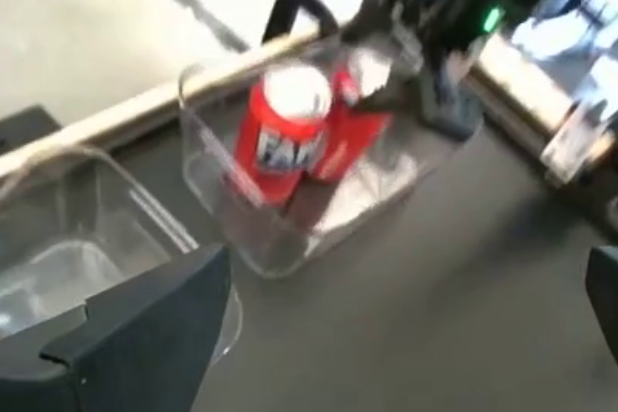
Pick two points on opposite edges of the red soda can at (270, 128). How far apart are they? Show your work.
Physical span: about 6.3 cm
Opposite edges: (242, 121), (320, 142)
Apparent span = sqrt((320 - 242)^2 + (142 - 121)^2) = 81 px
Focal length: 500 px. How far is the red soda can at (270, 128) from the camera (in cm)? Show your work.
Depth = focal length * physical span / apparent span = 500 * 6.3 / 81 = 38.9 cm
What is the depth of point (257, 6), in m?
1.876
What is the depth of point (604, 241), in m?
0.643
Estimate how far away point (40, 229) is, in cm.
38.2
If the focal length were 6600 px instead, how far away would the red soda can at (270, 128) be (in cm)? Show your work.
Depth = focal length * physical span / apparent span = 6600 * 6.3 / 81 = 513.3 cm
